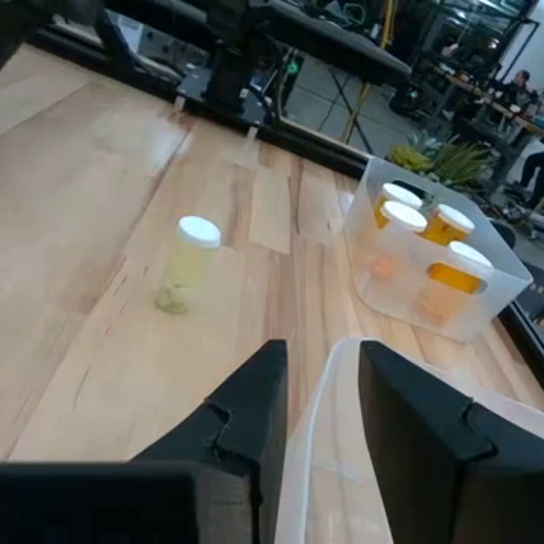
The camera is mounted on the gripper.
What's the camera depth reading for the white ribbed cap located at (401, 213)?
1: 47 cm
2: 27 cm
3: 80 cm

1

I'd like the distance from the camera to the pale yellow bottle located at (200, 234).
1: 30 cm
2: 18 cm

1

